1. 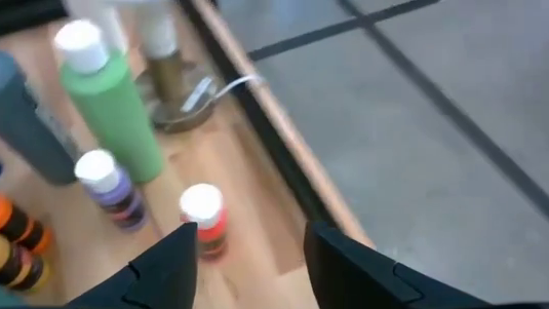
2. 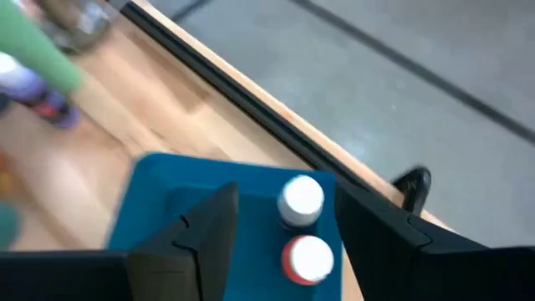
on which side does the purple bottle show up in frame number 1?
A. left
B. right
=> A.
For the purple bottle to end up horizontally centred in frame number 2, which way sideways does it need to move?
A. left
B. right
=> B.
